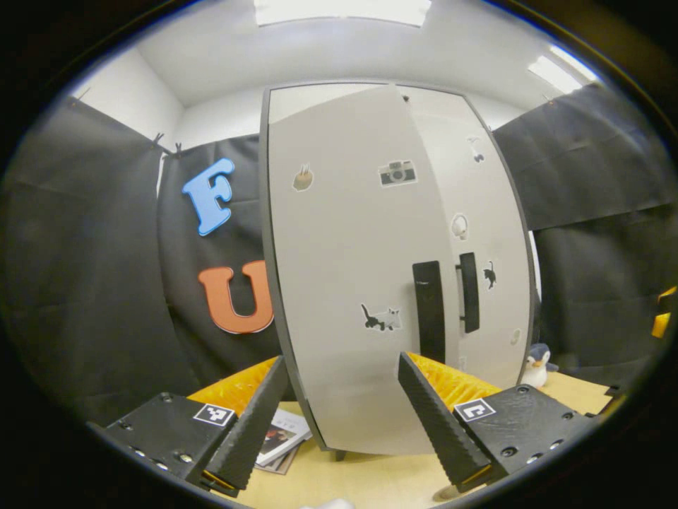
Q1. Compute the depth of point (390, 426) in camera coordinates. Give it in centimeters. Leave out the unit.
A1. 29.3

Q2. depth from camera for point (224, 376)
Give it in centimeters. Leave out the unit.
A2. 74.3

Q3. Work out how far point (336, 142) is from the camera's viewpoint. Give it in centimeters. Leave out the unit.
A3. 32.1

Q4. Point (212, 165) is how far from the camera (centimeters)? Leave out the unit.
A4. 80.9

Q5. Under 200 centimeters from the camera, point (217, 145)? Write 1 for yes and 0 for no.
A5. 1

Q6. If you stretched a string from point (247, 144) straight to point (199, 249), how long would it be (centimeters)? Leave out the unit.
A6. 56.5

